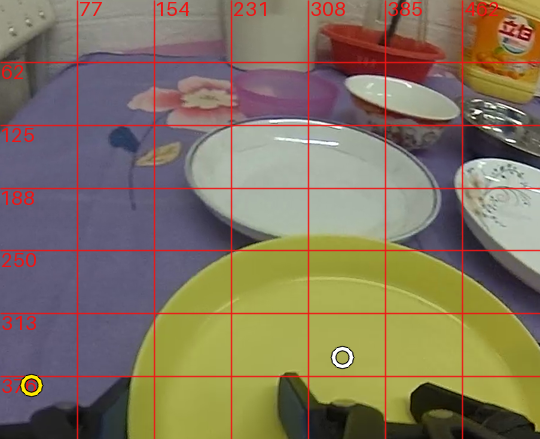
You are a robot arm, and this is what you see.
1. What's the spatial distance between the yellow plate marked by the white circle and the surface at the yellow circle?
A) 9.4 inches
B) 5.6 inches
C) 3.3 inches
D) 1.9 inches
B) 5.6 inches
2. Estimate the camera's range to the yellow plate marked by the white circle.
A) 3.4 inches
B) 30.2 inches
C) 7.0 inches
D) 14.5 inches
C) 7.0 inches
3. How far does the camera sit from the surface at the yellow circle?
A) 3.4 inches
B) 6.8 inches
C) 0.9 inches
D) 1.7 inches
B) 6.8 inches
